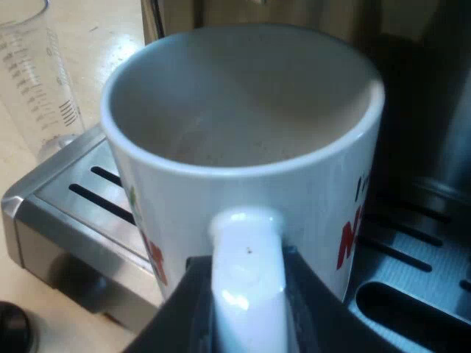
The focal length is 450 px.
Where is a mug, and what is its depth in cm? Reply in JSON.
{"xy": [241, 128], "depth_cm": 18.5}
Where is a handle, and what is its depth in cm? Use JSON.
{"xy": [247, 276], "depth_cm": 9.6}
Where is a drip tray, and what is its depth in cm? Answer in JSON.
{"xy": [72, 234], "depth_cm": 21.9}
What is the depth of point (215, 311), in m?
0.09
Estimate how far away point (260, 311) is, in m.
0.09
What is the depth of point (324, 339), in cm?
7.0
